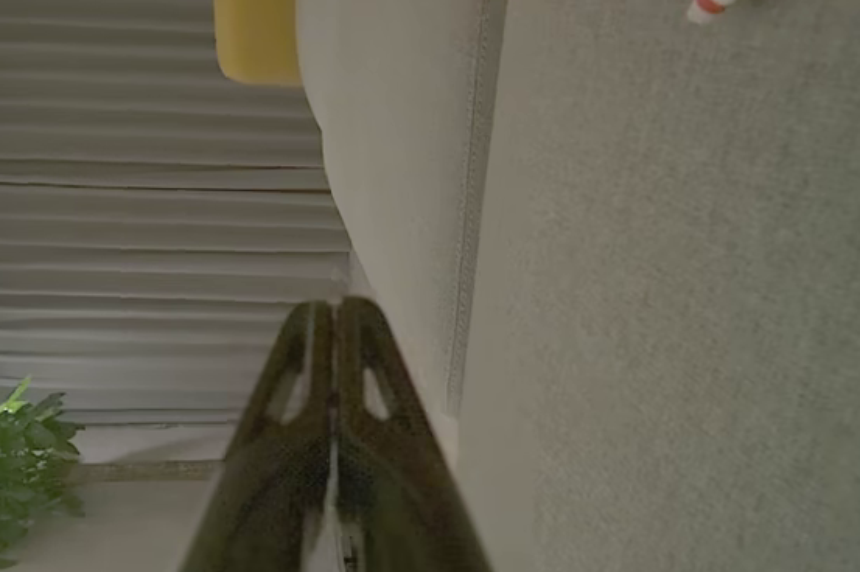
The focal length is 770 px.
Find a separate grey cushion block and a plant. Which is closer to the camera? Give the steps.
Separate grey cushion block: at (398, 27), depth ~ 70.8 cm
Plant: at (5, 454), depth ~ 327.2 cm
Depths: 70.8 < 327.2
Closer: separate grey cushion block
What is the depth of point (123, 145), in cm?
365.7
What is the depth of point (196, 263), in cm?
389.6
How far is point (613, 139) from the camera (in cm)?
23.4
